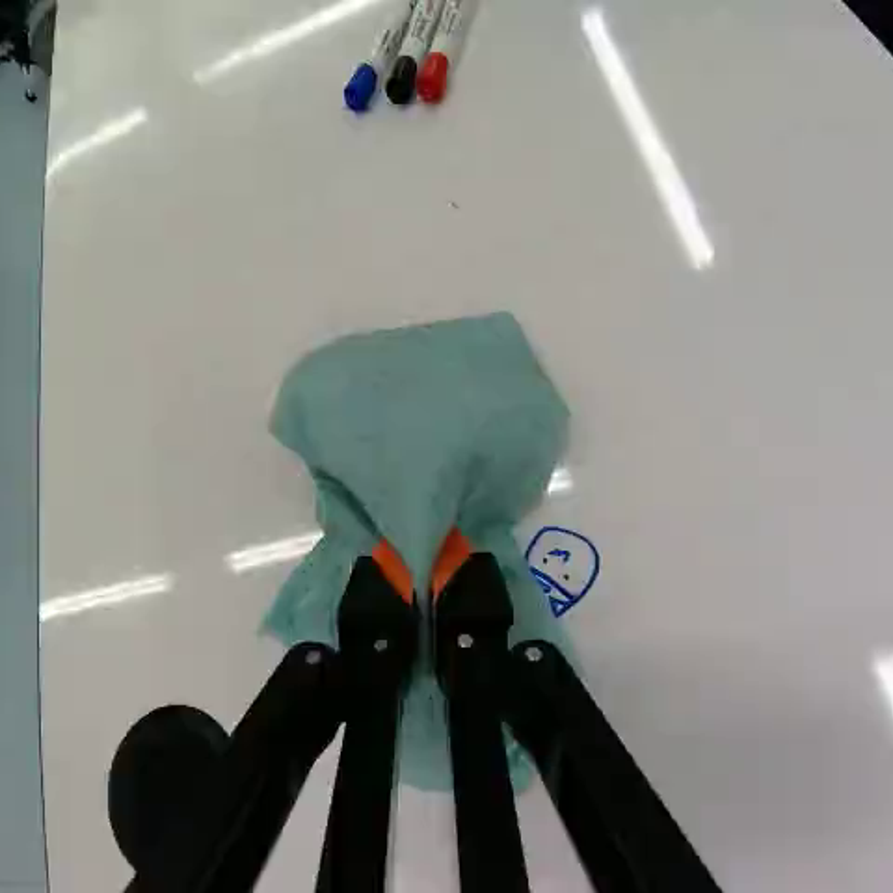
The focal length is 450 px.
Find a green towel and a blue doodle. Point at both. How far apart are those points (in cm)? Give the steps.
Green towel: pixel (421, 399), depth ≈ 20.8 cm
Blue doodle: pixel (564, 570), depth ≈ 21.9 cm
Offset in the image plane ≈ 10.9 cm
Depth offset = 21.9 − 20.8 = 1.1 cm
Total distance = √(offset in the image plane² + depth offset²) = √(10.9² + 1.1²) = 11.0 cm
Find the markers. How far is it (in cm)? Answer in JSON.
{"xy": [406, 58], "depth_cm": 30.5}
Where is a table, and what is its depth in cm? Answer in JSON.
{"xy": [737, 428], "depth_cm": 21.3}
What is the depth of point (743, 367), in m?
0.219
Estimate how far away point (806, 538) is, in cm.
19.6
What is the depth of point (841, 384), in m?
0.206
